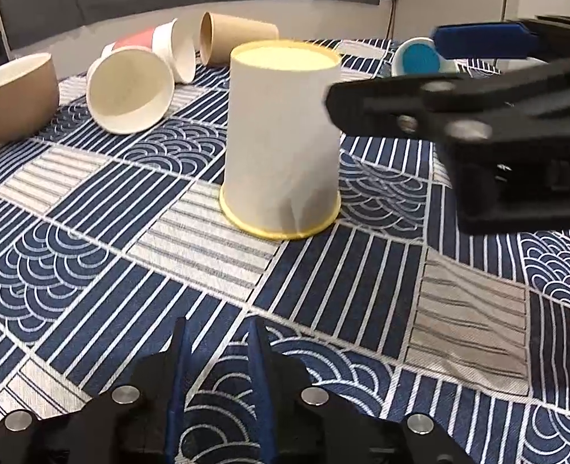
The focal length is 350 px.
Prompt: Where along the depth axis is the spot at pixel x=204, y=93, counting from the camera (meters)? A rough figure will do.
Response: 0.33 m

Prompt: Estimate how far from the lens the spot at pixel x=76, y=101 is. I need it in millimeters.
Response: 324 mm

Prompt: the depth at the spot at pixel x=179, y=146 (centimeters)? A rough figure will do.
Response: 25 cm

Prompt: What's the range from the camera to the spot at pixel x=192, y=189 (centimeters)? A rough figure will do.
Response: 22 cm

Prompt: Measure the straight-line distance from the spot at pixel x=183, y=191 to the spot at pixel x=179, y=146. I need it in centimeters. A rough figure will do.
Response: 6 cm

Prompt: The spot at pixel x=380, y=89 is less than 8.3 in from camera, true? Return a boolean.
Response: true

